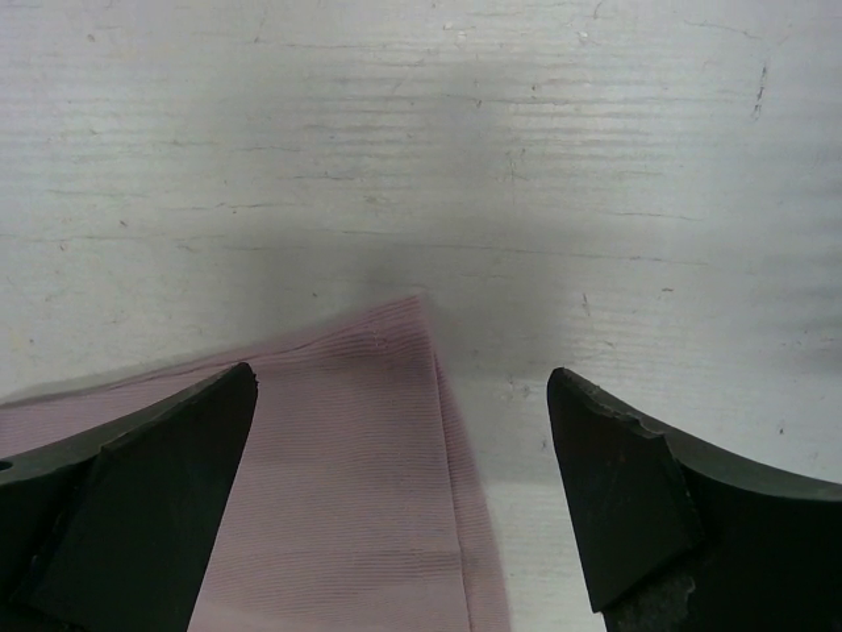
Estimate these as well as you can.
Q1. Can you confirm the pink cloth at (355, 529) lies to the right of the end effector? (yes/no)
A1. no

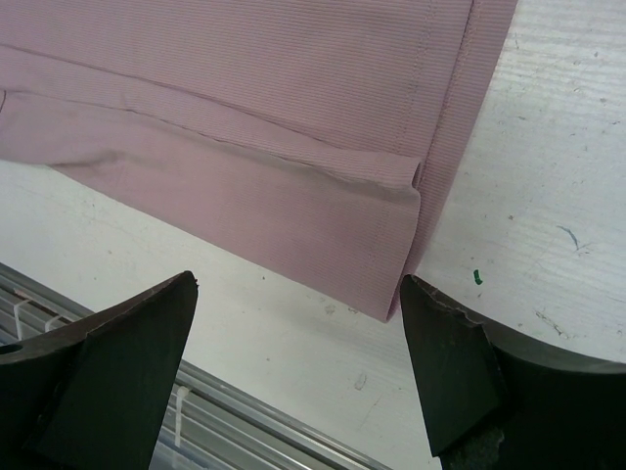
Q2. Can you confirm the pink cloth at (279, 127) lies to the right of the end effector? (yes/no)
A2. no

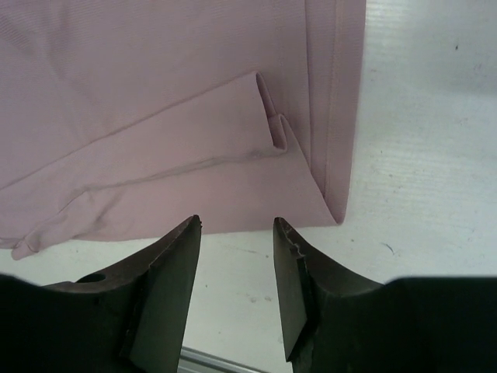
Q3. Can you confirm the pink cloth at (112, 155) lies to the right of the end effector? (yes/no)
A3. no

